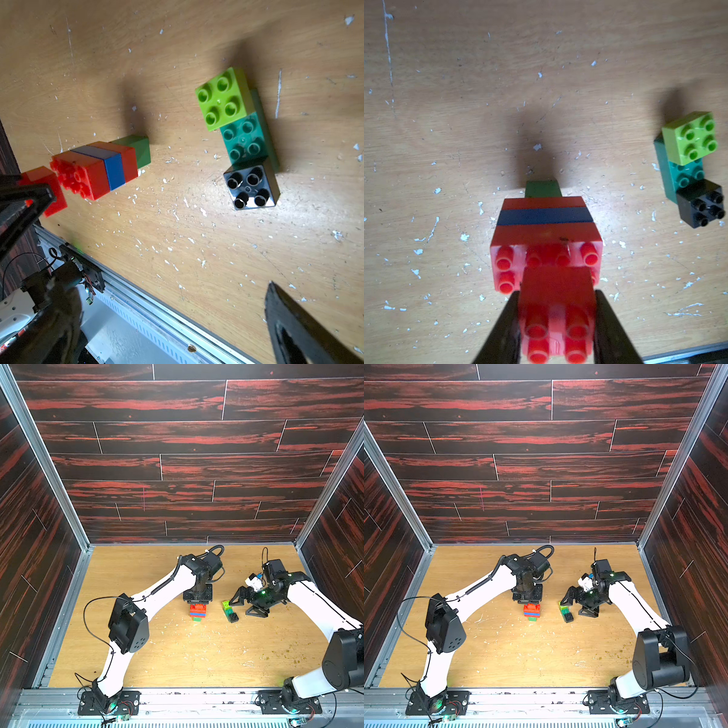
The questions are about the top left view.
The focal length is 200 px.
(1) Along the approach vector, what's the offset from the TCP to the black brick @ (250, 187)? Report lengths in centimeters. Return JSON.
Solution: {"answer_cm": 7.1}
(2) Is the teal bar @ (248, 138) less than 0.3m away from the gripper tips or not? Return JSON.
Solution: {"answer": true}
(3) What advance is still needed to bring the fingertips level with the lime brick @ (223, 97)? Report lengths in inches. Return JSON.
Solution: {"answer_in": 3.5}
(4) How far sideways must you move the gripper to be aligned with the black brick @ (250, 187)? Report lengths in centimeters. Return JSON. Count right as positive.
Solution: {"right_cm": 6.0}
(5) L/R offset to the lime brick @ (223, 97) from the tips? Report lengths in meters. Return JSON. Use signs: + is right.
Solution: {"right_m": 0.037}
